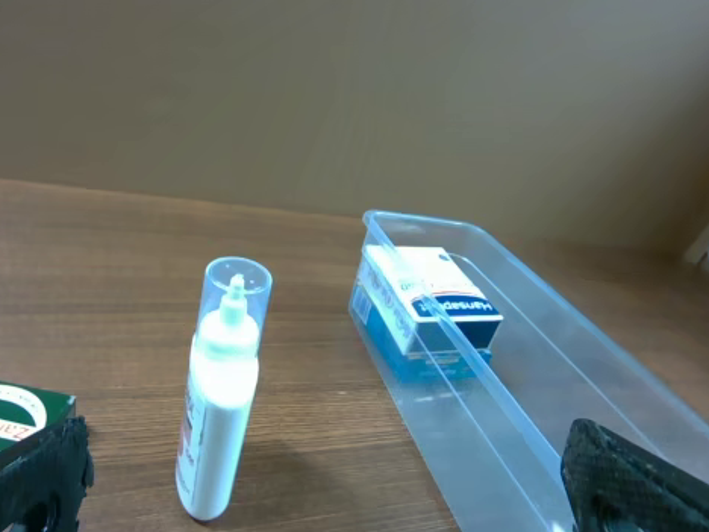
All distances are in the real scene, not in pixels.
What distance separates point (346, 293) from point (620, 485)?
43.0 cm

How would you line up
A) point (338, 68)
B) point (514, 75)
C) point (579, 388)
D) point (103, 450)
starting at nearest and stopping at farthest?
1. point (103, 450)
2. point (579, 388)
3. point (338, 68)
4. point (514, 75)

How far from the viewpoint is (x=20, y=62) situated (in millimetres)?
462

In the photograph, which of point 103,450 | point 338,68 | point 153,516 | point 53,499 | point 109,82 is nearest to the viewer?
point 53,499

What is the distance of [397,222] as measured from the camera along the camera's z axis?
0.449m

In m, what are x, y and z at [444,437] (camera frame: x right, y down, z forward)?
(0.057, 0.110, 0.316)

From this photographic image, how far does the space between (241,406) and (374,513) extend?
0.129 m

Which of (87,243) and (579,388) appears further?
(87,243)

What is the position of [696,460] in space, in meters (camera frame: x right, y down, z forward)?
(0.198, 0.113, 0.292)

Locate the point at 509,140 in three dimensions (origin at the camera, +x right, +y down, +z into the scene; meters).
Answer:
(0.218, -0.178, 0.706)

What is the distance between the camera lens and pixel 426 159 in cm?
67.8

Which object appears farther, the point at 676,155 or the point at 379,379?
the point at 676,155

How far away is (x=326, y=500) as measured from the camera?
0.289 m

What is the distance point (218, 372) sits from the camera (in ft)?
0.692

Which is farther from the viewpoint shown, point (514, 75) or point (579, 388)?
point (514, 75)

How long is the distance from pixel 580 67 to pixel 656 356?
38.8 cm

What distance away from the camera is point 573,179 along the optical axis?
2.586 ft

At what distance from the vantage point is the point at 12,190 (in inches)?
19.46

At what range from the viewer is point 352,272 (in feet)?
1.801

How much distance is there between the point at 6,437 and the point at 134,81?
0.393 meters

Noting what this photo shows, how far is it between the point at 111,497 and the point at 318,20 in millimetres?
490

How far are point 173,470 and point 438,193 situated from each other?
1.774 feet

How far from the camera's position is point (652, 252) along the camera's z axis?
3.146 feet
